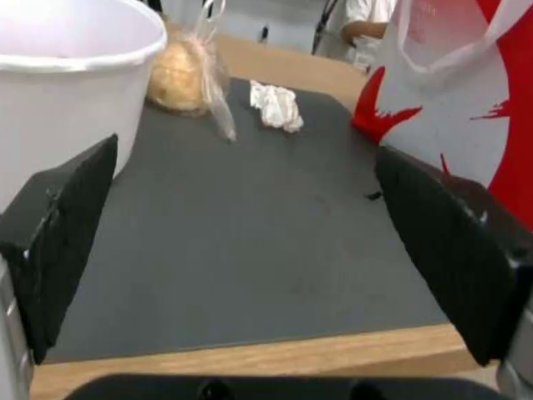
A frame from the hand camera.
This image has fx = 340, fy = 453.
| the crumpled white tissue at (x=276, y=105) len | 6.5 centimeters |
